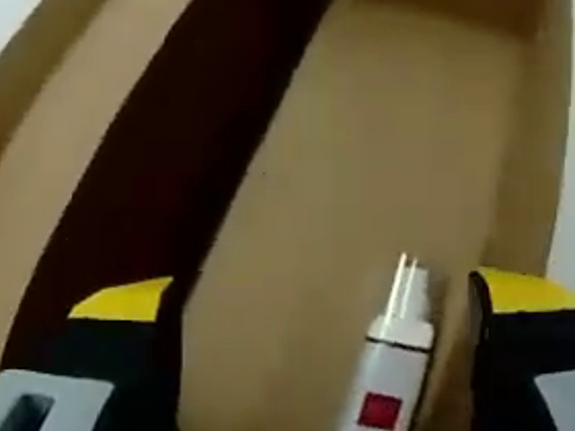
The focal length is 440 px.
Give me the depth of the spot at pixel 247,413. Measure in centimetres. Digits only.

19.8

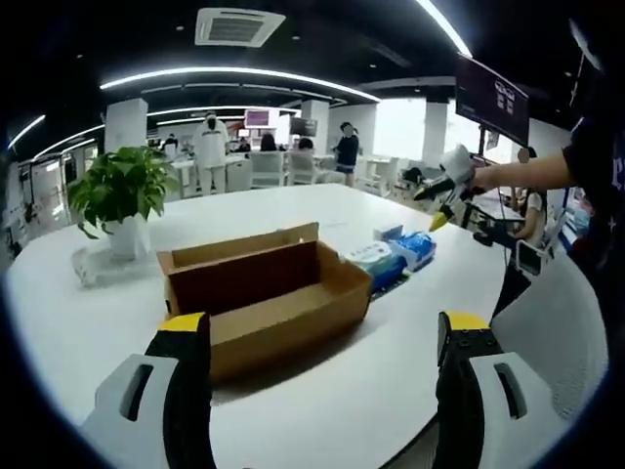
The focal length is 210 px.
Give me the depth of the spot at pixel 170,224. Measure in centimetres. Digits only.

62.5

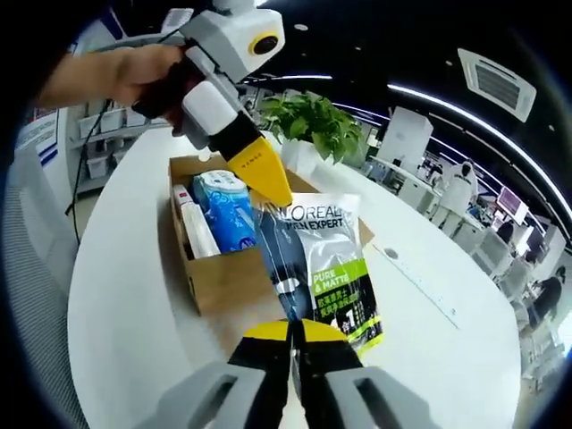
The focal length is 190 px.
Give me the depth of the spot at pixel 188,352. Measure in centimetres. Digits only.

13.5

